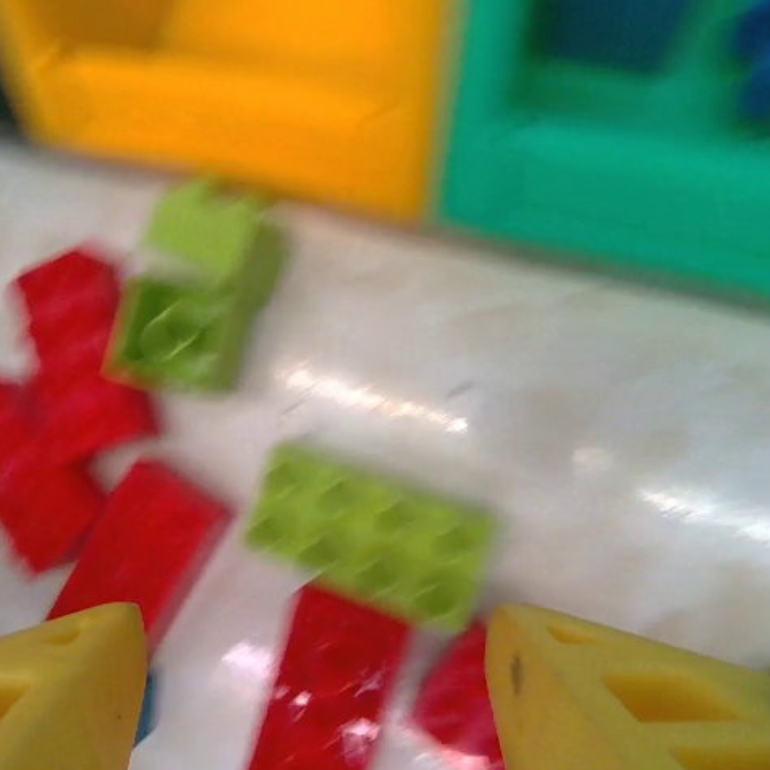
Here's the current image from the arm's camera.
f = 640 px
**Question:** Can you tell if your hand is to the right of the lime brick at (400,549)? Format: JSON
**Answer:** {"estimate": false}

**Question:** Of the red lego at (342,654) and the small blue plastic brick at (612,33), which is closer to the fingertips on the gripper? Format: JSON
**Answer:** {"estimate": "red lego"}

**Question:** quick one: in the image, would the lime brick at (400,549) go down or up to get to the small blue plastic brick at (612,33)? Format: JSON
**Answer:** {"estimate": "up"}

